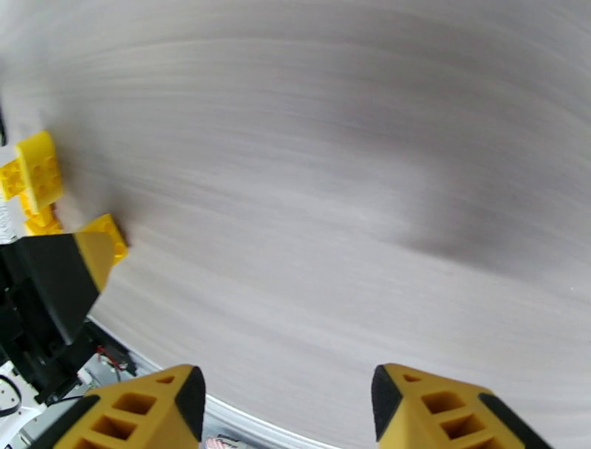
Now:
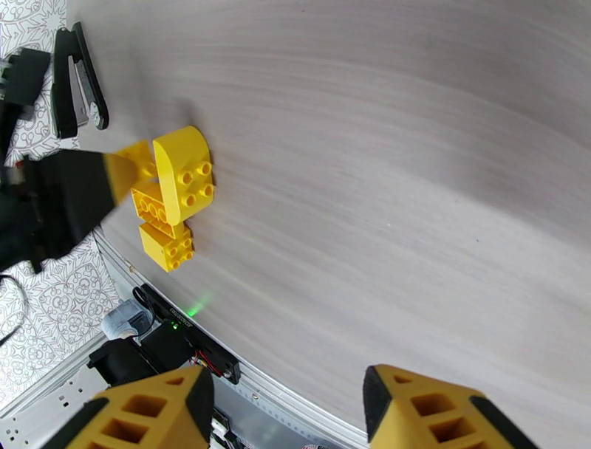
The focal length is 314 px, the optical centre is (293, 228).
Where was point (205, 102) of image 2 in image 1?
[48, 107]
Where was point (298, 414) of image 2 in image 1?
hidden
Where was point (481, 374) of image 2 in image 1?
[300, 331]
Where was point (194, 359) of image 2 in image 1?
[98, 354]
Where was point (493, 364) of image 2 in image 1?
[305, 317]
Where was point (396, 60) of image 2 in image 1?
[130, 34]
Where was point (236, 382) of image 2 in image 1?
[135, 374]
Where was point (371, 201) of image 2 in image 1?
[135, 157]
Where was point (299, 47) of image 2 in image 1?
[85, 48]
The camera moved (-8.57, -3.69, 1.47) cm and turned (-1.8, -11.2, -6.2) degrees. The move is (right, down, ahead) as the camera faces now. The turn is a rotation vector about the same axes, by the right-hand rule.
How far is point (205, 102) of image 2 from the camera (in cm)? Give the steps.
In image 1: (48, 107)
Lens distortion: too large to triangulate
Depth by eye ≈ 17.7 cm
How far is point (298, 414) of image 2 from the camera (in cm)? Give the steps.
In image 1: hidden, so can't triangulate
Depth by eye ≈ 33.0 cm
